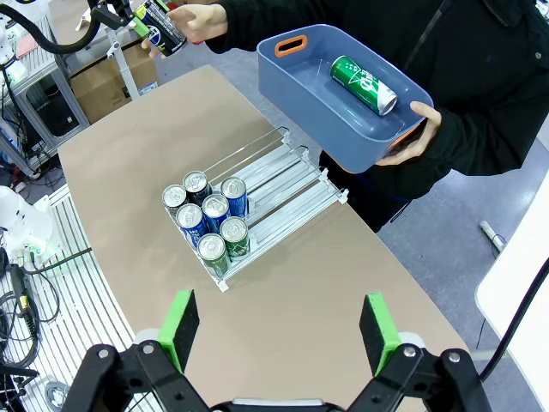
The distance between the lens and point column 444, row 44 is 0.460m.
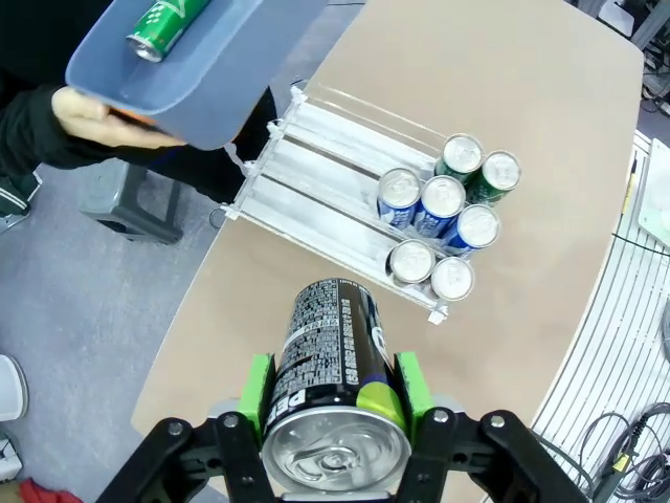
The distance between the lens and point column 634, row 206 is 0.650m.
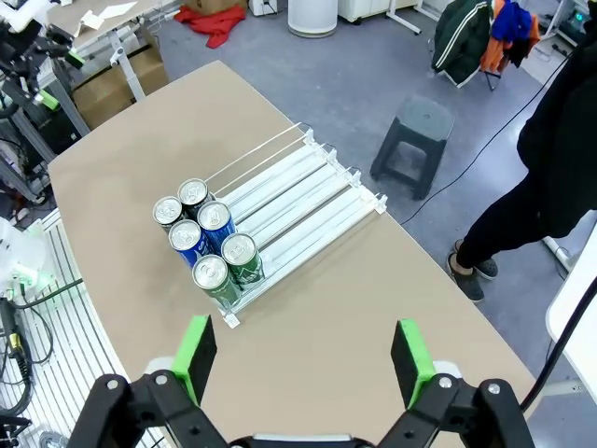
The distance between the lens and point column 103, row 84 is 1.629m.
